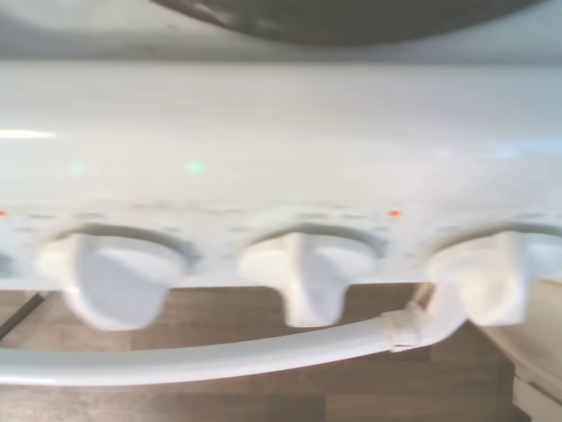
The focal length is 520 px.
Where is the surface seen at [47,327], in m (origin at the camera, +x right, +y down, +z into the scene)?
(-0.475, 0.224, 1.048)

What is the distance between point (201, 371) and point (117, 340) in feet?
2.791

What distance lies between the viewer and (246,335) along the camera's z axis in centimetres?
106.6

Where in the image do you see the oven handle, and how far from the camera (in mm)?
(220, 359), 278 mm

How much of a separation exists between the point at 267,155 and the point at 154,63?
0.119 ft

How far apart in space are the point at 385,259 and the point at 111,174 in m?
0.108

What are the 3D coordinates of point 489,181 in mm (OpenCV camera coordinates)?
(57, -9, 151)

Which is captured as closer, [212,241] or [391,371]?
[212,241]

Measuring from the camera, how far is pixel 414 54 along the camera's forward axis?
0.143m

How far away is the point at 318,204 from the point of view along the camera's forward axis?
0.161 metres

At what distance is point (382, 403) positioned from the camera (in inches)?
41.69

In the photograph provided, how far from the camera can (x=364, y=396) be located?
1056 millimetres

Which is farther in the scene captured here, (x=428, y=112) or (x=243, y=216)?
(x=243, y=216)

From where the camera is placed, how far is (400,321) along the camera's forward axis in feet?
0.934

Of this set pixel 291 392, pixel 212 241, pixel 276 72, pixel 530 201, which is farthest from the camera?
pixel 291 392

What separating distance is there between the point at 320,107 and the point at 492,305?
9.8cm

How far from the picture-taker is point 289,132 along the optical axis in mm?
137

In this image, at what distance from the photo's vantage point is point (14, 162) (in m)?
0.137
